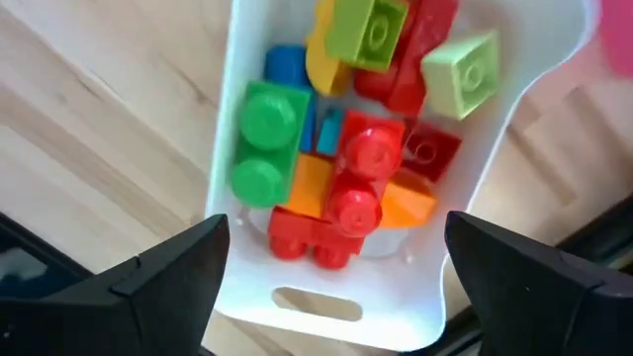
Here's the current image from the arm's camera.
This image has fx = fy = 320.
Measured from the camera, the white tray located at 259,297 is 19cm away.
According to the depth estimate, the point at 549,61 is 14cm from the camera.
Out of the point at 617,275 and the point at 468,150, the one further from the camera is the point at 468,150.
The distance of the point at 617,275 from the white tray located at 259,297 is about 16cm.
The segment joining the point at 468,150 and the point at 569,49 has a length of 7cm.
